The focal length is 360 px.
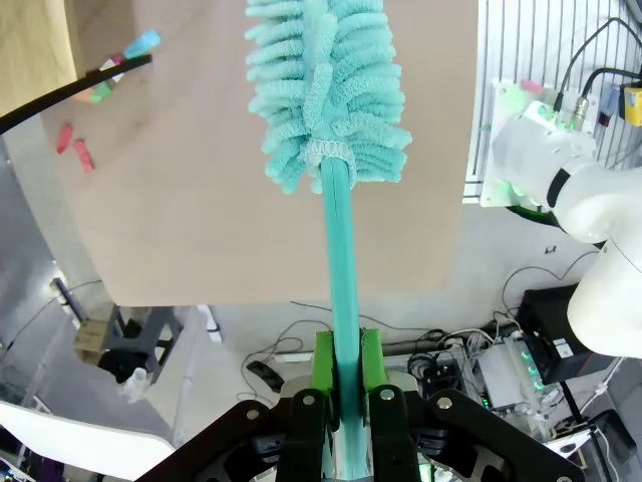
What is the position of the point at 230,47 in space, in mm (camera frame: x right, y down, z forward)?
(-114, -240, 361)

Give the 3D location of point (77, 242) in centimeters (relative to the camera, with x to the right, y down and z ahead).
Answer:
(-129.9, -7.0, 156.2)

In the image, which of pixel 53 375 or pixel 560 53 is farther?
pixel 53 375

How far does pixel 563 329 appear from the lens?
1608mm

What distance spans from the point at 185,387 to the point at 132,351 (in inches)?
11.57

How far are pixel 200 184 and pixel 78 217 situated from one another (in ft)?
0.75

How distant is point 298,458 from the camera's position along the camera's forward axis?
0.270 feet

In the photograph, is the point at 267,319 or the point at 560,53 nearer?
the point at 560,53

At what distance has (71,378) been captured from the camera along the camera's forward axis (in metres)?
2.30

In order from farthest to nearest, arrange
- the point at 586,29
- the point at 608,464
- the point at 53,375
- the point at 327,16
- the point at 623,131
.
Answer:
the point at 53,375 > the point at 608,464 > the point at 623,131 > the point at 586,29 > the point at 327,16

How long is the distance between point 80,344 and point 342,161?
2.36 metres

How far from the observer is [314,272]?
56.4cm

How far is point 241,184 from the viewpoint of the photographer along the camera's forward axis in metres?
0.47

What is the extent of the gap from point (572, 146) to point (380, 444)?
54.9 cm

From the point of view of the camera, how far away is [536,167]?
471 millimetres

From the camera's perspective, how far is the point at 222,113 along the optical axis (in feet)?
1.34

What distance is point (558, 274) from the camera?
178.2 cm

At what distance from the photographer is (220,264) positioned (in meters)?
0.55

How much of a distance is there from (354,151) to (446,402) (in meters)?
0.10

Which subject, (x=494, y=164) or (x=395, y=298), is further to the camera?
(x=395, y=298)

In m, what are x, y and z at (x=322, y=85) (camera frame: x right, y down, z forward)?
(-0.003, -0.061, 0.121)

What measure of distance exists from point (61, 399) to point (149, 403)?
1096 millimetres

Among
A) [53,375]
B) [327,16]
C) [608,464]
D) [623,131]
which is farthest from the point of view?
[53,375]
